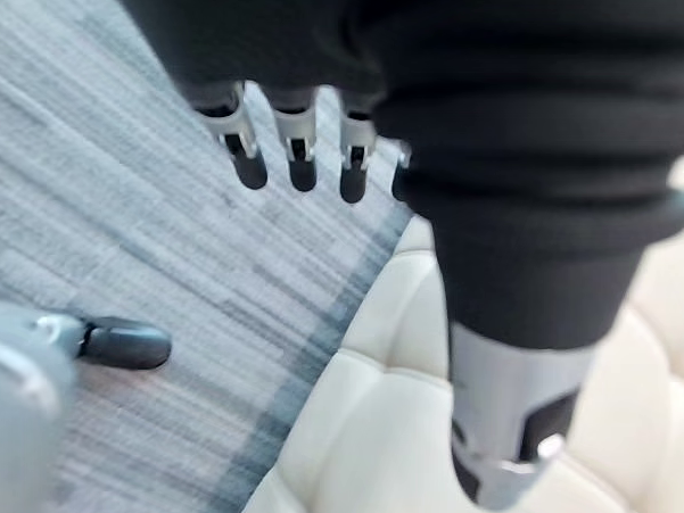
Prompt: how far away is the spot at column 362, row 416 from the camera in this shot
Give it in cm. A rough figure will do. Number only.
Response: 37

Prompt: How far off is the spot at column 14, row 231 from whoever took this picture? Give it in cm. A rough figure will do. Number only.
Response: 46

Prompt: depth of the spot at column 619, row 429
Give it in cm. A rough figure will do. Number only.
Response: 31

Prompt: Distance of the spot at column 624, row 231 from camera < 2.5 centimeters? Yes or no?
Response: no

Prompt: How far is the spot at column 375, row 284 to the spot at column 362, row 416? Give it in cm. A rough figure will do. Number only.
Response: 28

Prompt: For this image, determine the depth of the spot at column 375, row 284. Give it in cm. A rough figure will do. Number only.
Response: 62

